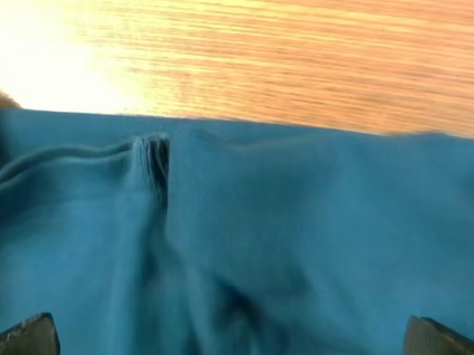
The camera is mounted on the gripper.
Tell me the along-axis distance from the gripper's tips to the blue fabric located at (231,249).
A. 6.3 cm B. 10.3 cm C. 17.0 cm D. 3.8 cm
A
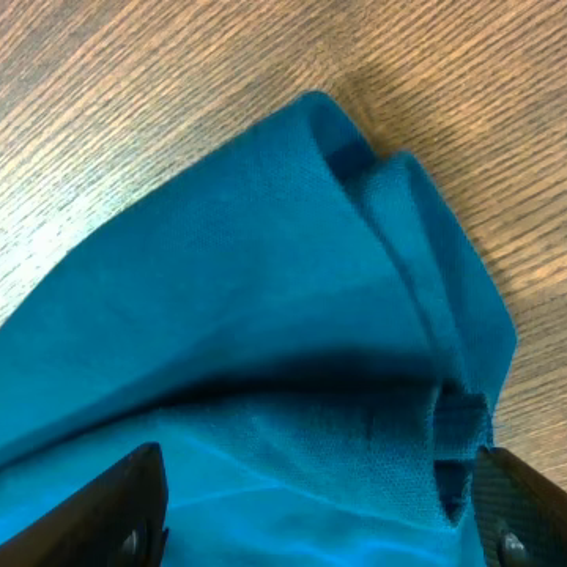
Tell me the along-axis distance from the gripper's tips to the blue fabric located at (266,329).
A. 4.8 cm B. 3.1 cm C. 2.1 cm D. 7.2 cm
D
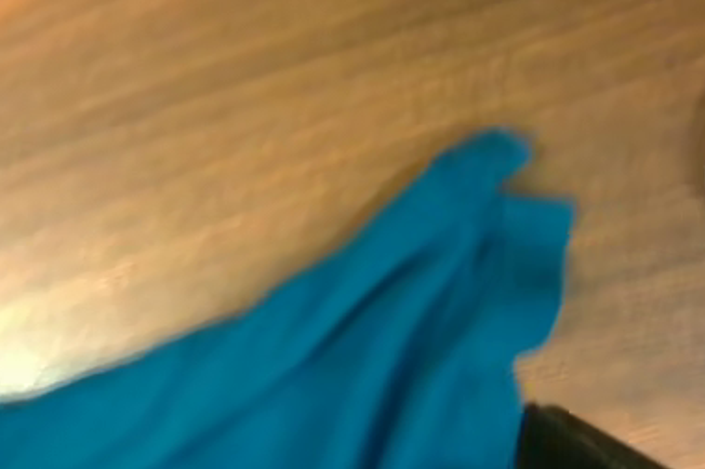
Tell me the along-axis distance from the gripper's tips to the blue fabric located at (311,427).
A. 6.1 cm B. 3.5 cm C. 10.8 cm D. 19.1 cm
C
